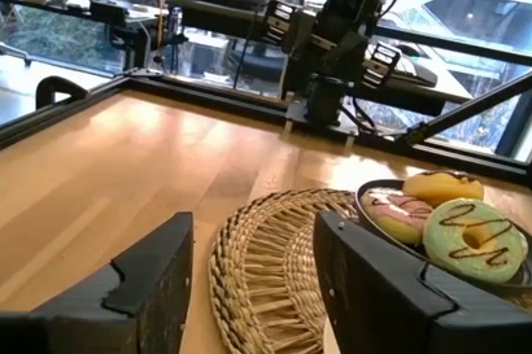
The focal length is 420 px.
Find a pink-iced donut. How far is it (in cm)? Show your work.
Position in the image: (395, 210)
Opposite edges: (362, 196), (423, 227)
Apparent size = √((423 - 362)² + (227 - 196)²) = 68 px
Physical size ≈ 6.6 cm
Depth = focal length · physical size / apparent size = 420 · 6.6 / 68 = 40.8 cm
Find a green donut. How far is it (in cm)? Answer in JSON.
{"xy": [472, 239], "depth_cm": 38.3}
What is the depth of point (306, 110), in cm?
75.1
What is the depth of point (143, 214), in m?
0.421
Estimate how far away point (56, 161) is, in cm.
49.1
